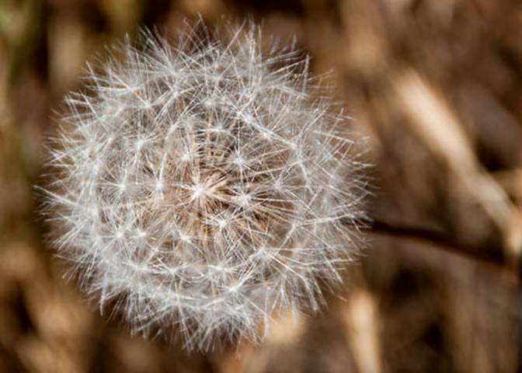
What's the camera's distance to the dandelion seed at (205, 187)?
(A) 18.1 cm (B) 5.3 cm (C) 8.0 cm (D) 12.0 cm
Answer: (D)
What's the camera's distance to pixel (158, 88)?
(A) 12.5 cm (B) 7.3 cm
Answer: (A)
What's the camera's distance to pixel (261, 279)?
(A) 21.9 cm (B) 12.6 cm
Answer: (B)
What's the camera's distance to pixel (139, 216)?
(A) 12.2 cm (B) 7.4 cm
Answer: (A)
What's the camera's distance to pixel (256, 93)?
(A) 5.9 cm (B) 12.4 cm
Answer: (B)
So how far is pixel (256, 93) from the dandelion seed at (205, 187)?
(A) 2.9 cm (B) 5.7 cm (C) 1.5 cm
Answer: (C)
